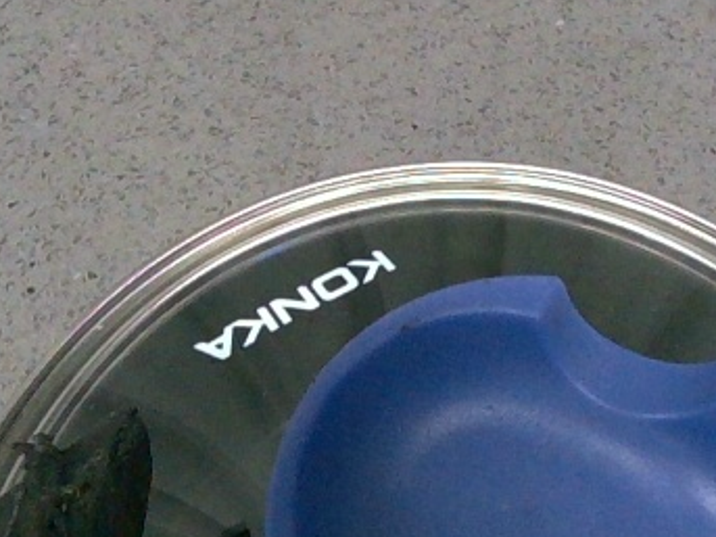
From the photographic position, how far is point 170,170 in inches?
10.88

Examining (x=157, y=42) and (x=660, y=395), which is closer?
(x=660, y=395)

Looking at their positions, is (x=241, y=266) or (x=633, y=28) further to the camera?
(x=633, y=28)

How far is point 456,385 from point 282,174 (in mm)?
191

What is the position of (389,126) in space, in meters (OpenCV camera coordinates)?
(0.011, -0.048, 0.286)

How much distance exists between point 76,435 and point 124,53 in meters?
0.21

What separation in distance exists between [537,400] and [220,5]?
0.27m

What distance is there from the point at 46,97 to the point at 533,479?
255mm

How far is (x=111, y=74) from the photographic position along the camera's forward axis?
301 mm

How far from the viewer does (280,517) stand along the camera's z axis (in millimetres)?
82

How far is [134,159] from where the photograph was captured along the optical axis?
0.28m

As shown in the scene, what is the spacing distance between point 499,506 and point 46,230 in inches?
8.30

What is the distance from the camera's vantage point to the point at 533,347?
91mm

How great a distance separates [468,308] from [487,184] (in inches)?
2.81

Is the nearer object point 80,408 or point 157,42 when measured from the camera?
point 80,408

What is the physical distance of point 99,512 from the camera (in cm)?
8.6

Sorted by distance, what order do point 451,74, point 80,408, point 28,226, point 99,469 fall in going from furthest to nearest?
point 451,74 > point 28,226 > point 80,408 > point 99,469

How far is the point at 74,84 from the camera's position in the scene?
298mm

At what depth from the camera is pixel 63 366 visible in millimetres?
140

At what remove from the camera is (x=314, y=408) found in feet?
0.29

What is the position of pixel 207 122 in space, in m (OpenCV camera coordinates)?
(-0.051, -0.049, 0.288)

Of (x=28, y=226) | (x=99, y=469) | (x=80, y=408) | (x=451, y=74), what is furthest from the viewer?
(x=451, y=74)

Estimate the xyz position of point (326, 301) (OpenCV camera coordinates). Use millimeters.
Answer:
(-5, 6, 146)
